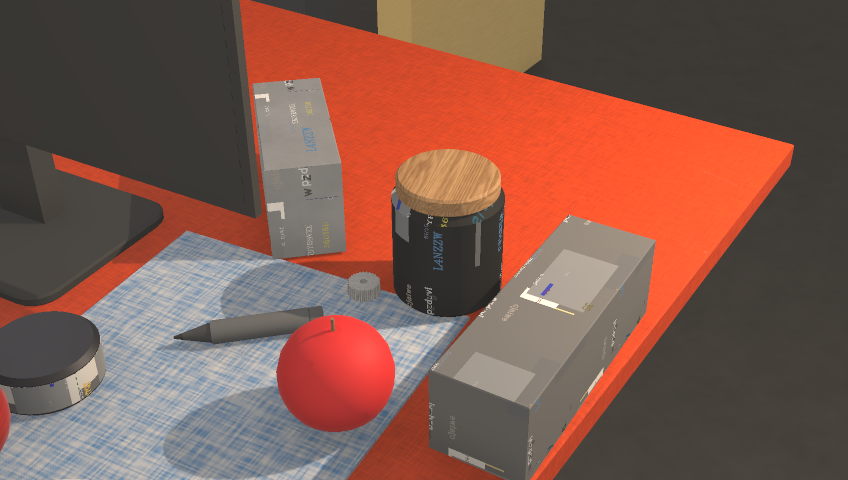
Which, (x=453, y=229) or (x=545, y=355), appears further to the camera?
(x=453, y=229)

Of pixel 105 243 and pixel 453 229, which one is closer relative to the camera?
pixel 453 229

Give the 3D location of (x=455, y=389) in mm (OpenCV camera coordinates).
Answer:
(21, 98, 706)

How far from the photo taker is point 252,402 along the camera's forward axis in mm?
786

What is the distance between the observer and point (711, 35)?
116.01 inches

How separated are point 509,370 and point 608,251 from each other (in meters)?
0.160

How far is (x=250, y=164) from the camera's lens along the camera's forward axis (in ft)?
2.583

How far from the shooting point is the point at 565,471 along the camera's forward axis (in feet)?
5.297

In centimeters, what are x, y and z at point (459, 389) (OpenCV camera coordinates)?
(2.3, 9.7, 70.4)

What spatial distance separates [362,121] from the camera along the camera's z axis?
1.153m

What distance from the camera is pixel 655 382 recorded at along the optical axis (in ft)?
5.832

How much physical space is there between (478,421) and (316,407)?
0.354 feet

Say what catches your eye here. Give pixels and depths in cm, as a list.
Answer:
- jar (447, 232): 81.5 cm
- gear (363, 286): 88.3 cm

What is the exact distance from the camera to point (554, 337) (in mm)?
737

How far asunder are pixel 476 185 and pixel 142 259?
0.314 m

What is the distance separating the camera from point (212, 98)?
771 mm

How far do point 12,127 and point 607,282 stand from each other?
20.00 inches

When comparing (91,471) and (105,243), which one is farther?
(105,243)
